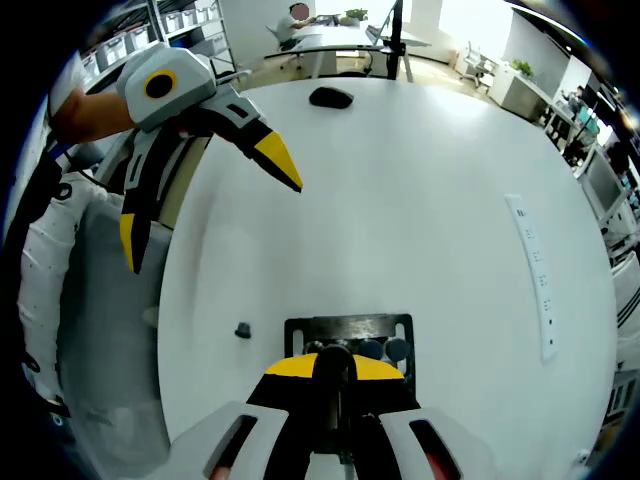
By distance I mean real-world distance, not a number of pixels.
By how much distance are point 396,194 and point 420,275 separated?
11.9cm

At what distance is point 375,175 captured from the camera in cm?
29.4

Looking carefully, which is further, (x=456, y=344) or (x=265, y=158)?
(x=456, y=344)

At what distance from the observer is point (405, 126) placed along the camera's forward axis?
0.346 metres

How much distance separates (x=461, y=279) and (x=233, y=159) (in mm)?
404

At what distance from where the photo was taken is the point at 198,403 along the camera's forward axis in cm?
17.9

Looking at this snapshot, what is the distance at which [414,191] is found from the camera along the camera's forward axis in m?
0.282

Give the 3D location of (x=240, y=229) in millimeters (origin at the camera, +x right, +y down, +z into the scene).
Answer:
(-119, -35, 266)

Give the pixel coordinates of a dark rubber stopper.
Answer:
[335,361]

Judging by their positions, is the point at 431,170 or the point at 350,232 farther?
the point at 431,170

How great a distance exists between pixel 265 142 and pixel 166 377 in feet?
1.012

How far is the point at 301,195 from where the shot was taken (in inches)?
11.14

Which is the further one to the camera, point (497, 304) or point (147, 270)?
point (147, 270)

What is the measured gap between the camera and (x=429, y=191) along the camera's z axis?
0.282 metres

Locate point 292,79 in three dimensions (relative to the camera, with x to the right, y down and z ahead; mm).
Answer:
(-454, -2181, 1934)

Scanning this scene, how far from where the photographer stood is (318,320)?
0.181m

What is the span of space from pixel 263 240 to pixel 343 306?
0.128 meters

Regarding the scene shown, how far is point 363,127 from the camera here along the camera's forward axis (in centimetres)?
34.3
